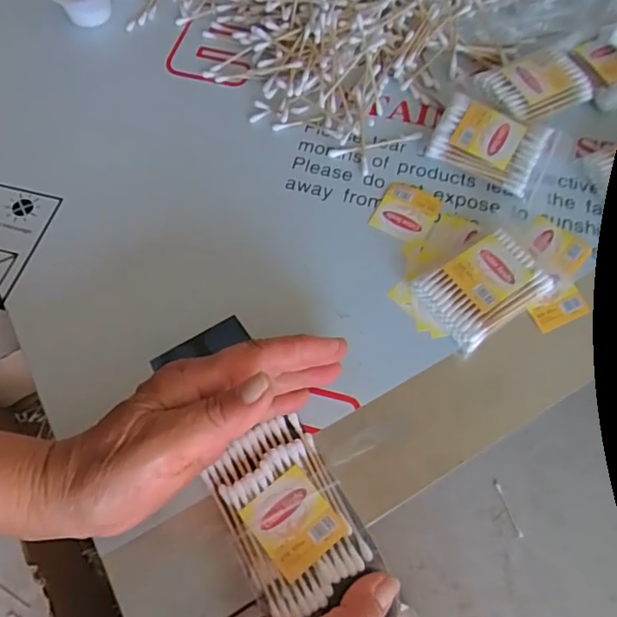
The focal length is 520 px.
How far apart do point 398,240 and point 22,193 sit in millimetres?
264

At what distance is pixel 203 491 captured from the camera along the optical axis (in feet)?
0.94

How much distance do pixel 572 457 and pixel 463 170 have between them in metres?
0.55

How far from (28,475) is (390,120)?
1.100ft

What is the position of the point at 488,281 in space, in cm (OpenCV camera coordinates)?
(11.3, -1.7, 32.9)

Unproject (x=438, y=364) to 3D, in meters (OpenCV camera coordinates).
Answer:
(0.080, 0.034, 0.322)

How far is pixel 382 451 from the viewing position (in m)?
0.30

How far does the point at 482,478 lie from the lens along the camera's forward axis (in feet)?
2.42

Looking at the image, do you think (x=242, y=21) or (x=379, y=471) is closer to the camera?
(x=379, y=471)

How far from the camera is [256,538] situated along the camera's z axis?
10.57 inches

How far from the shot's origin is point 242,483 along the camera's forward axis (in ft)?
0.92

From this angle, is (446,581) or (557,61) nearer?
(557,61)

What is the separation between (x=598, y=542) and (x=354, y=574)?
60.0 centimetres

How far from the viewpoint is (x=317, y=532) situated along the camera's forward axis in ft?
0.88

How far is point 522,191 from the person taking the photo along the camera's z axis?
36.8 cm

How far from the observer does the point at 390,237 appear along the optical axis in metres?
0.36

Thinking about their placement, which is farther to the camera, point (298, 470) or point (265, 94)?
point (265, 94)

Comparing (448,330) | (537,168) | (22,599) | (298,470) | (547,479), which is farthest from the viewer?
(547,479)

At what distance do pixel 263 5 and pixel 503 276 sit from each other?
0.29 m

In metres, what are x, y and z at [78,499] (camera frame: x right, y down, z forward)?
(-0.095, 0.079, 0.217)

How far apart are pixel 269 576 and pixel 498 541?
55.2cm

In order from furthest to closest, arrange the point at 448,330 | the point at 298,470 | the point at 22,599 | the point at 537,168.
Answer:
the point at 22,599, the point at 537,168, the point at 448,330, the point at 298,470

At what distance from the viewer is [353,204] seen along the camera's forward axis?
37.4 cm
